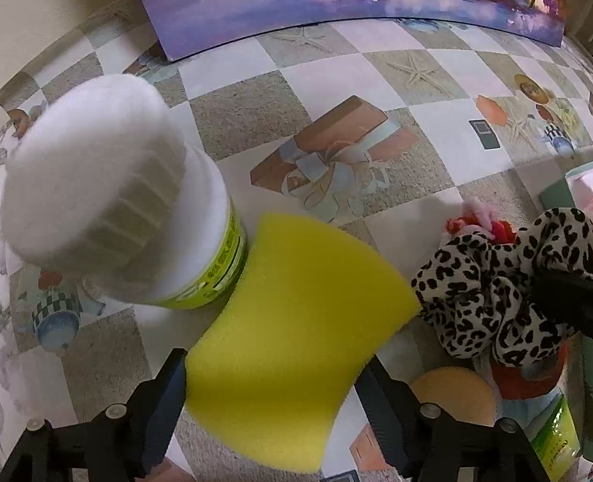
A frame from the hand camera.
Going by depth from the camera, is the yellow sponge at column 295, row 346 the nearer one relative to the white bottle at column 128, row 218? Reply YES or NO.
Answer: NO.
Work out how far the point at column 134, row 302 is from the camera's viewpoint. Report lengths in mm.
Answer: 81 millimeters.
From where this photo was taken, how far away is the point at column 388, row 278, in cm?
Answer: 11.3 centimeters.
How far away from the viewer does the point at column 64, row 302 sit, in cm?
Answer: 13.7 centimeters.
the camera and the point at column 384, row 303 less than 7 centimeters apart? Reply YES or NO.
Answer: NO.
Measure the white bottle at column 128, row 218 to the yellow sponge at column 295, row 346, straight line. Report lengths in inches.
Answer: 2.9 inches.
